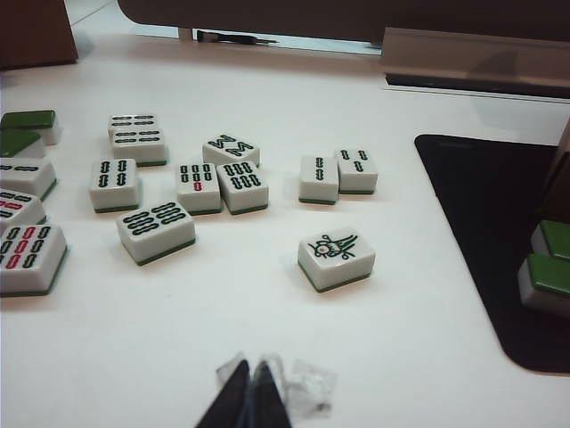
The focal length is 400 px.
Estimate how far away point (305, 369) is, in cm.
22.4
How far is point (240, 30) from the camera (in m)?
0.667
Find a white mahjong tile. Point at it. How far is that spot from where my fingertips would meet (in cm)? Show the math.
Where the fingertips would meet: pixel (253, 377), depth ≈ 9.5 cm
White mahjong tile: pixel (335, 258), depth ≈ 26.5 cm
Ahead = object depth - fingertip depth = 26.5 - 9.5 = 17.0 cm
Right of the fingertips ≈ 3.7 cm
Down from the fingertips ≈ -1.0 cm
Distance = sqrt(ahead^2 + right^2 + down^2) = sqrt(17.0^2 + 3.7^2 + (-1.0)^2) = 17.4 cm
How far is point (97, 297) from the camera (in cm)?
25.3
